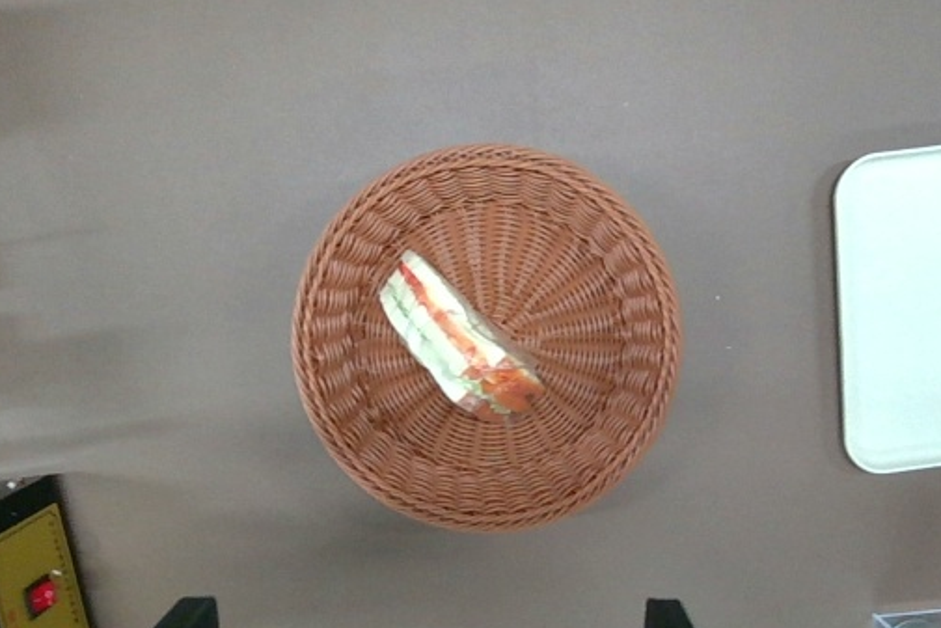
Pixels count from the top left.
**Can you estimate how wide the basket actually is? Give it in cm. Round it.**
Approximately 29 cm

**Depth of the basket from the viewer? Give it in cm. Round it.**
Approximately 55 cm

